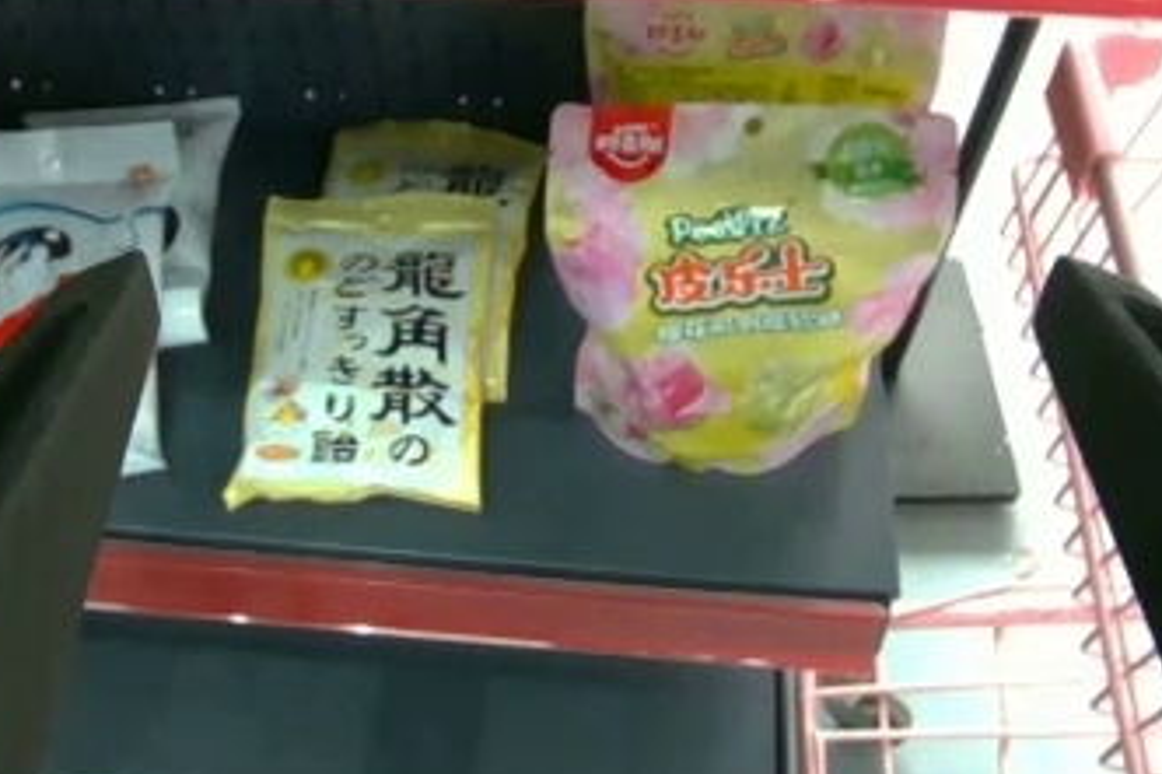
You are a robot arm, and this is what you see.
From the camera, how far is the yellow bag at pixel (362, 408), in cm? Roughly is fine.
~61 cm
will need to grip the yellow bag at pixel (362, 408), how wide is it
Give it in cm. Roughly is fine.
~12 cm
